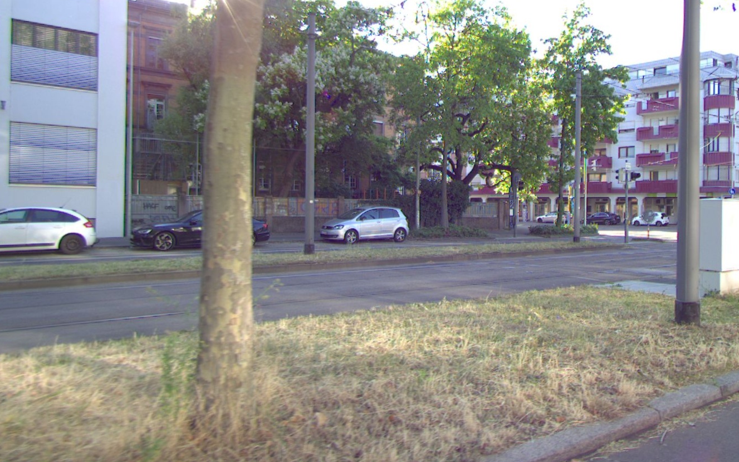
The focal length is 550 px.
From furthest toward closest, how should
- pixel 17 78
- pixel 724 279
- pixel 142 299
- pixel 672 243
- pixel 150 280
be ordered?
1. pixel 17 78
2. pixel 150 280
3. pixel 142 299
4. pixel 724 279
5. pixel 672 243

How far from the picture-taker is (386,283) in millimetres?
10565

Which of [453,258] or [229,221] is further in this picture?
[453,258]

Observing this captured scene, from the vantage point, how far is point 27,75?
73.6ft

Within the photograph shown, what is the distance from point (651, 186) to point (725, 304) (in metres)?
54.9

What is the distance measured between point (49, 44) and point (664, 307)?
2448 cm

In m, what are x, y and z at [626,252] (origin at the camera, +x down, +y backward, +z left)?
(0.71, -17.06, -8.36)

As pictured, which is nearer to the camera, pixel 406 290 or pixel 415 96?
pixel 406 290

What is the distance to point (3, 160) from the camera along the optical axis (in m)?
22.1

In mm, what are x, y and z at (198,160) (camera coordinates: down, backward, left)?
(-349, -2928, 865)

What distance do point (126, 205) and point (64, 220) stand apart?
6086mm

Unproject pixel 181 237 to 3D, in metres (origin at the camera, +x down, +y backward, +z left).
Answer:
(0.20, -20.25, 6.51)

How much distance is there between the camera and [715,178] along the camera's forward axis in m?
50.8

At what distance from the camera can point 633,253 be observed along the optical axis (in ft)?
55.3

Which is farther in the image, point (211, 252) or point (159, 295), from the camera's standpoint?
point (159, 295)

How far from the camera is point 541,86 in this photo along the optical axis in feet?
109

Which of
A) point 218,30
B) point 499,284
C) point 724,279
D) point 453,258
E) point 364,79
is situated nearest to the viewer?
point 218,30

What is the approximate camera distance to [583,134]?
30525 mm

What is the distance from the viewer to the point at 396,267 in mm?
13285

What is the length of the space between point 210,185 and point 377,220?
21.6 m

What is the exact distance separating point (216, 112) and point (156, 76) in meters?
43.6

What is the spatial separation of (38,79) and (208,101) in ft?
77.1

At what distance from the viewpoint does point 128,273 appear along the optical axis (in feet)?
38.3
